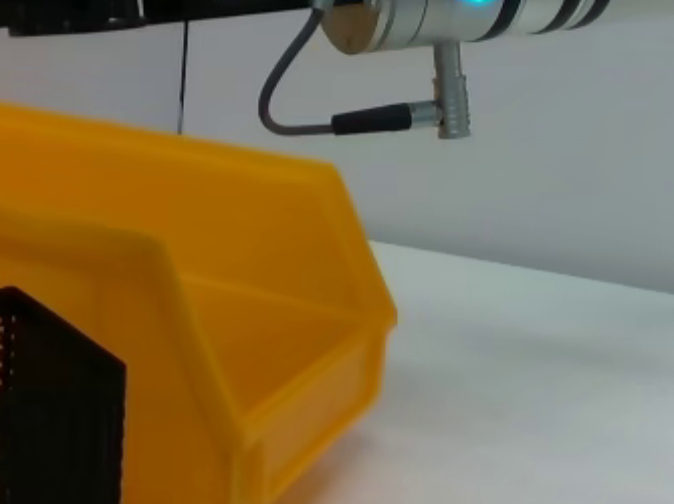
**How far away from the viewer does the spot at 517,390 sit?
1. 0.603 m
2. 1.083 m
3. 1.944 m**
1

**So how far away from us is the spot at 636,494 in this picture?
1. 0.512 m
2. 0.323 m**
1

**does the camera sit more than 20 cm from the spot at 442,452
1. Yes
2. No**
1

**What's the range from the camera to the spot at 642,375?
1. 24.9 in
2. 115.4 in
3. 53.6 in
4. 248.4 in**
1

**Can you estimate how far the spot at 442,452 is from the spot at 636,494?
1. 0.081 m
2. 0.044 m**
1

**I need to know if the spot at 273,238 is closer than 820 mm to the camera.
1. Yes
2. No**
1

